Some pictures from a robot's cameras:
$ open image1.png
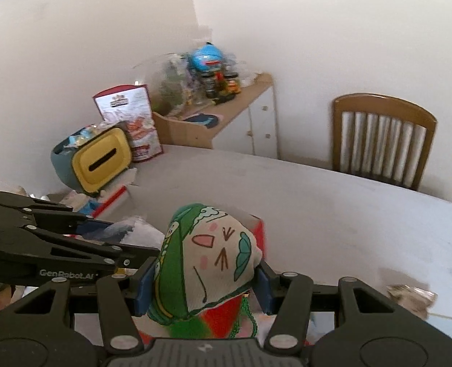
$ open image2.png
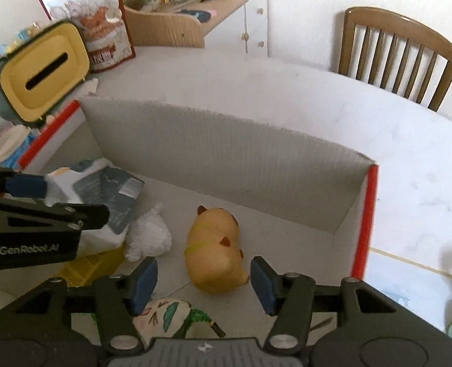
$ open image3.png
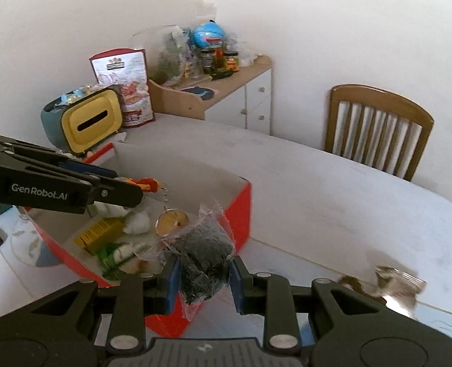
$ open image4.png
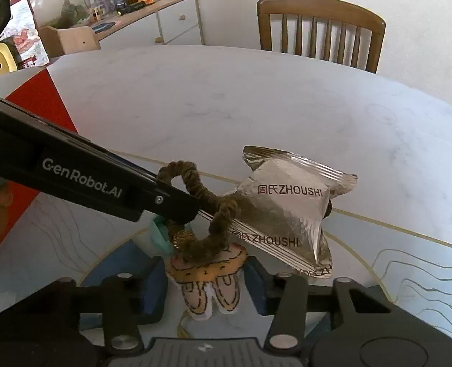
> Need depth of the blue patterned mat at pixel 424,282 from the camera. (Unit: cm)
About 15.3 cm
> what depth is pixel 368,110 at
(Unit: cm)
About 29.4 cm
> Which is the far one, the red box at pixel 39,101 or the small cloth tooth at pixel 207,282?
The red box
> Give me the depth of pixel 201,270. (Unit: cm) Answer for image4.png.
About 12.6 cm
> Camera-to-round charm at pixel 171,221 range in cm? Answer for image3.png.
About 38.4 cm
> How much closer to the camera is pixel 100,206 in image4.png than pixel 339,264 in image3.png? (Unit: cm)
27.7 cm
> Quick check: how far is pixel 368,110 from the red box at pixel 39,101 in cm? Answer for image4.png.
About 37.0 cm
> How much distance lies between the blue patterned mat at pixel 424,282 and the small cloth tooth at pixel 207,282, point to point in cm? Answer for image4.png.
About 16.2 cm
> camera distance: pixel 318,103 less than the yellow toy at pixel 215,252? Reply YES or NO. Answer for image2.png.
NO
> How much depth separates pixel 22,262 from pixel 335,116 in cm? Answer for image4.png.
About 9.9 cm
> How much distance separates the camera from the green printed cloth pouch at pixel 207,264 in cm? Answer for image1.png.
About 11.2 cm
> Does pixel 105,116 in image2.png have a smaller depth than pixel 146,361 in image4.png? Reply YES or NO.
NO
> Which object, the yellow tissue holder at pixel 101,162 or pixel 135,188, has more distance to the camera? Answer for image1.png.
The yellow tissue holder at pixel 101,162
